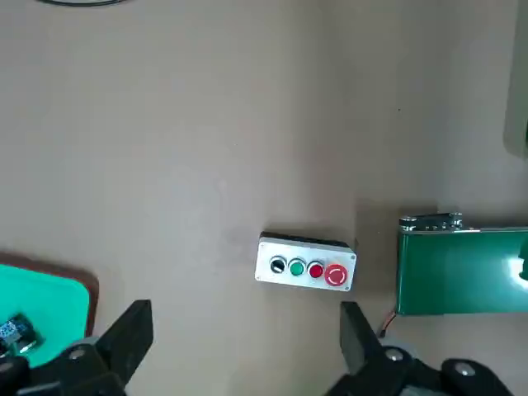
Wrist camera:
1. Do we move right or left to line up with the red mushroom stop button at x=336, y=274?
A. left B. right
B. right
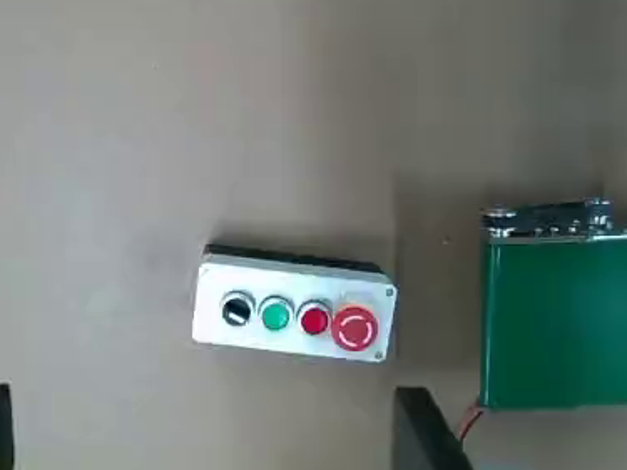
2. Do we move right or left to line up with the green button at x=275, y=311?
A. left B. right
B. right
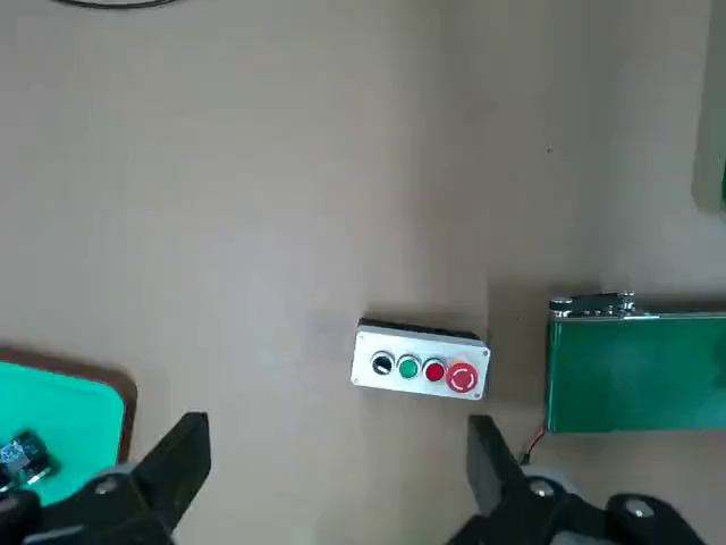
3. Do we move right or left to line up with the green button at x=406, y=368?
A. left B. right
B. right
